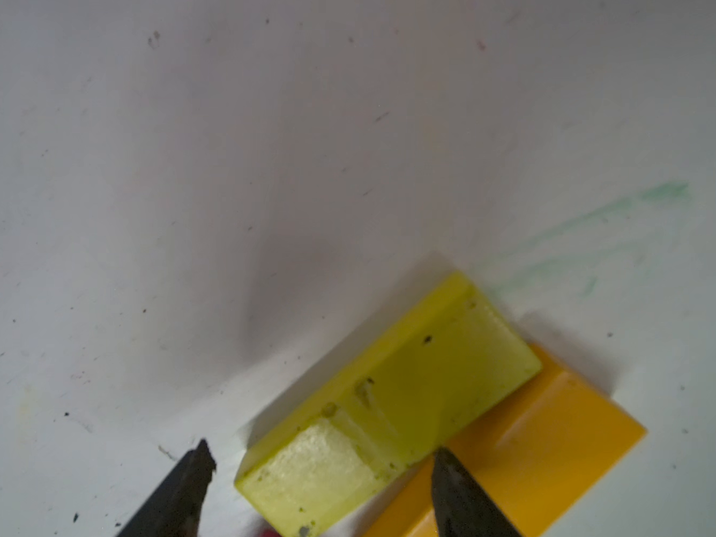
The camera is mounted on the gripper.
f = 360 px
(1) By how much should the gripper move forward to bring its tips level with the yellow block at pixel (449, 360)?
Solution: 12 millimetres.
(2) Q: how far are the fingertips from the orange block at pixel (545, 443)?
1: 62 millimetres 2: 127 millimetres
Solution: 1: 62 millimetres
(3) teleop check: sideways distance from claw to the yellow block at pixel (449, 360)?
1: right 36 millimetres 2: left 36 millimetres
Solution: 1: right 36 millimetres
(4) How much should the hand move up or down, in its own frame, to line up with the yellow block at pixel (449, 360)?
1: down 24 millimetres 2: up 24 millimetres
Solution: 2: up 24 millimetres
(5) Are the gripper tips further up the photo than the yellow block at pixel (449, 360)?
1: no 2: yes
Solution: 1: no
